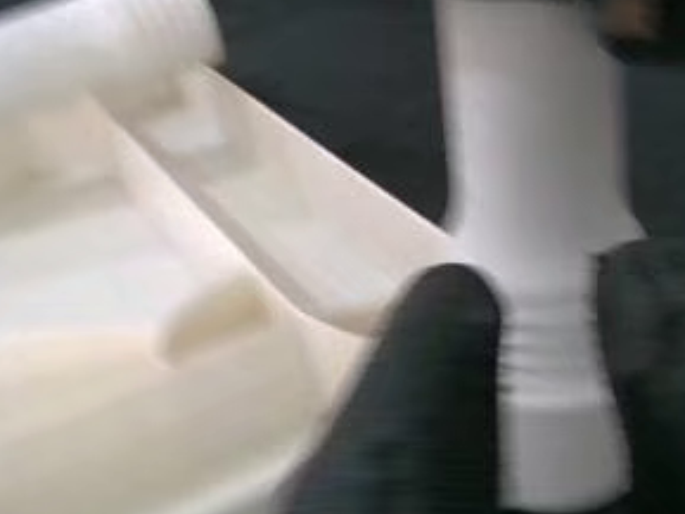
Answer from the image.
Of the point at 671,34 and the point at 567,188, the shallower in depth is the point at 671,34.
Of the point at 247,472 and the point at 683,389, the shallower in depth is the point at 683,389.
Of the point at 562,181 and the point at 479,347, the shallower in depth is the point at 479,347.
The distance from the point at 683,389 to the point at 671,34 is one hundred seven millimetres.
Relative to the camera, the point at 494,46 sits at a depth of one hundred seventy-seven millimetres.
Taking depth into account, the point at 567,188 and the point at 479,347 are one hundred eighteen millimetres apart.
